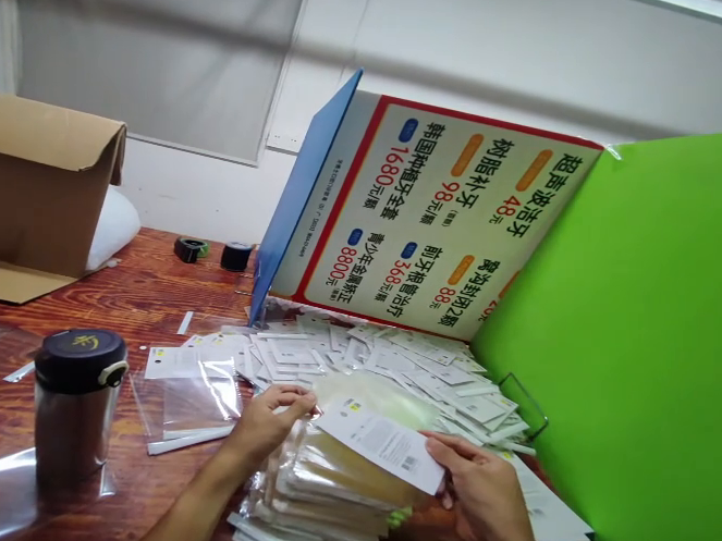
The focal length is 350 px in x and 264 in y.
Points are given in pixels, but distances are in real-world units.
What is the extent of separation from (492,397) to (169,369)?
0.562 metres

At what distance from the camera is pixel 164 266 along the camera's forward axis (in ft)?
2.970

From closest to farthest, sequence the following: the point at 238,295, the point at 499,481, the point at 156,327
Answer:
the point at 499,481, the point at 156,327, the point at 238,295

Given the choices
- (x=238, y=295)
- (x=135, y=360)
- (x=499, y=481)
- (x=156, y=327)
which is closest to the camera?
(x=499, y=481)

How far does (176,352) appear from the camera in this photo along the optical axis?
52.7 cm

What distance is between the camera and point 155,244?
1.060 metres

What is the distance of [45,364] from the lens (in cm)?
21.4

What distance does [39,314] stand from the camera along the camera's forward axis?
50.7cm

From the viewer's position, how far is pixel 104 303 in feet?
2.003

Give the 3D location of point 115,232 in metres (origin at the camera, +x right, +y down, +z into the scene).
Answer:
(-0.616, -0.130, 0.769)

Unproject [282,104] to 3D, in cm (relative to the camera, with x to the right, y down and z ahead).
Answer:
(-41.4, -113.8, 179.2)

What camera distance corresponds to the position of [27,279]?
23.72 inches

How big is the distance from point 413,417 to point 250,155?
1912 millimetres

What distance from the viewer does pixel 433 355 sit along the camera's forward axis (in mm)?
779

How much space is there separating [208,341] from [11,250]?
561 millimetres

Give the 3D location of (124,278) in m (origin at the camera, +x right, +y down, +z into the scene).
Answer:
(-0.578, 0.024, 0.747)

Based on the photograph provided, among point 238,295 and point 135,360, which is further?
point 238,295

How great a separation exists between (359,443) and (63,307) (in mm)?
615

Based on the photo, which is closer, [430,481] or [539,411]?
[430,481]

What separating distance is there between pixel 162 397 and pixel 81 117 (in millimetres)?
729

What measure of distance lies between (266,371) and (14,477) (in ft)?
1.097

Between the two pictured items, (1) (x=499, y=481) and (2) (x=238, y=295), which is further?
(2) (x=238, y=295)

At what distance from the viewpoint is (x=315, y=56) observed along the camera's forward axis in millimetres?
1735
